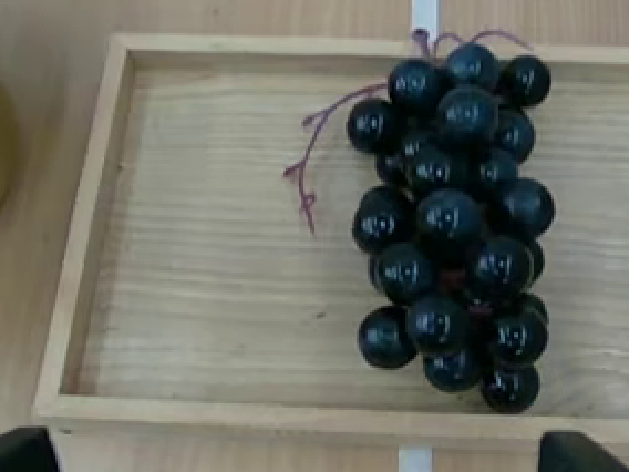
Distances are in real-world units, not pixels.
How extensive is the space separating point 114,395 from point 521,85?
19.1cm

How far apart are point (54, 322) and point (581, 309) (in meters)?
0.19

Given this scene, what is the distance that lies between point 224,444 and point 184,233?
3.28 inches

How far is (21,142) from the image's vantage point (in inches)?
14.97

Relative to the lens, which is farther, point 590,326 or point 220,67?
point 220,67

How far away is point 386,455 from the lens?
31.0cm

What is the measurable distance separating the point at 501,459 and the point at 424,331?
7.2 centimetres

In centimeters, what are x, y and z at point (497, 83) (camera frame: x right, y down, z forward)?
(6.8, -5.7, 31.6)

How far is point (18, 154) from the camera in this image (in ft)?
1.24

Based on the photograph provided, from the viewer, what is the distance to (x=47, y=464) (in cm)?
11.6

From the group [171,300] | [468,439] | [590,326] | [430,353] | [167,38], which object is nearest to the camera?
[430,353]

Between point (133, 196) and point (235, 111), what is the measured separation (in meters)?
0.05

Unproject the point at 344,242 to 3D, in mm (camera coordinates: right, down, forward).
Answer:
(12, 3, 336)

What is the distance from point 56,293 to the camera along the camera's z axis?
0.35 metres

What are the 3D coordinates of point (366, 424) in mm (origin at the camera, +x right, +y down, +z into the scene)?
(18, 64, 294)

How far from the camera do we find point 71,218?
364 mm

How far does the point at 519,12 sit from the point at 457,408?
0.598 ft

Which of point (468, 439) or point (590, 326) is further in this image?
point (590, 326)

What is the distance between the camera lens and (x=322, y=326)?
32.4cm

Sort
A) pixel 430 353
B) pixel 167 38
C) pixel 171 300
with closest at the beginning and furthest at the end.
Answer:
1. pixel 430 353
2. pixel 171 300
3. pixel 167 38

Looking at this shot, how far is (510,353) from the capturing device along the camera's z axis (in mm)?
270

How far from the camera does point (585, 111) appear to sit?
1.134 ft

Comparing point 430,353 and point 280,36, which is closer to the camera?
point 430,353
